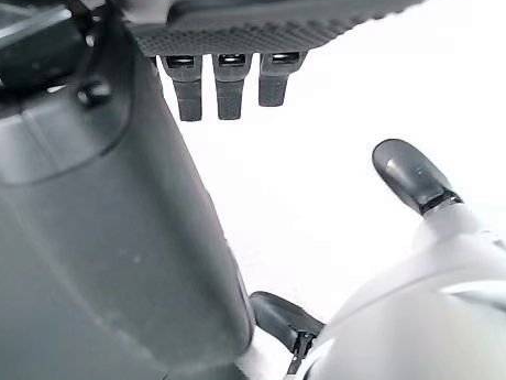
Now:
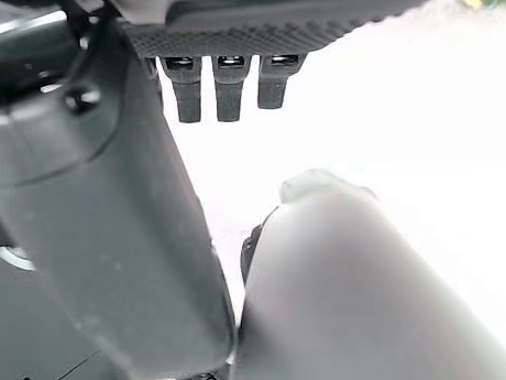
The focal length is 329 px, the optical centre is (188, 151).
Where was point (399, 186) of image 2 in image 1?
[437, 121]
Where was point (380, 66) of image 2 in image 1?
[392, 19]
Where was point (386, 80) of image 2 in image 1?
[401, 30]
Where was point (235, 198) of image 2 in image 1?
[287, 170]
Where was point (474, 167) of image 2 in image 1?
[502, 87]
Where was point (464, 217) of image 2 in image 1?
[504, 134]
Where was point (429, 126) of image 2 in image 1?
[451, 60]
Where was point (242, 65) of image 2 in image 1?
on the gripper
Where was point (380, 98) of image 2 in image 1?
[399, 47]
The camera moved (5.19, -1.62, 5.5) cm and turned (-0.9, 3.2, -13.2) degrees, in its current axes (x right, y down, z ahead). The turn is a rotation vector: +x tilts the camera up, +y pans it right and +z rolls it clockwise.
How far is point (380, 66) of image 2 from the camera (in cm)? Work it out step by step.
In image 1: (392, 19)
Lens distortion: small
Corrected for the turn = (392, 19) rotated by (0.9, -3.2, 13.2) degrees = (393, 64)
Shift in x = 393 - 380 = 13 px
Pixels from centre = 393 - 188 = 205 px
Depth = (focal length · move right - pixels from centre · move ahead) / shift = (329 · 5.19 - 205 · 5.5) / 13 = (1707.51 - 1127.5) / 13 = 580.01 / 13 = 44.6 cm
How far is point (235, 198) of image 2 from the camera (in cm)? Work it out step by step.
In image 1: (287, 170)
Lens distortion: small
Corrected for the turn = (287, 170) rotated by (0.9, -3.2, 13.2) degrees = (261, 184)
Shift in x = 261 - 235 = 26 px
Pixels from centre = 261 - 188 = 73 px
Depth = (focal length · move right - pixels from centre · move ahead) / shift = (329 · 5.19 - 73 · 5.5) / 26 = (1707.51 - 401.5) / 26 = 1306.01 / 26 = 50.2 cm
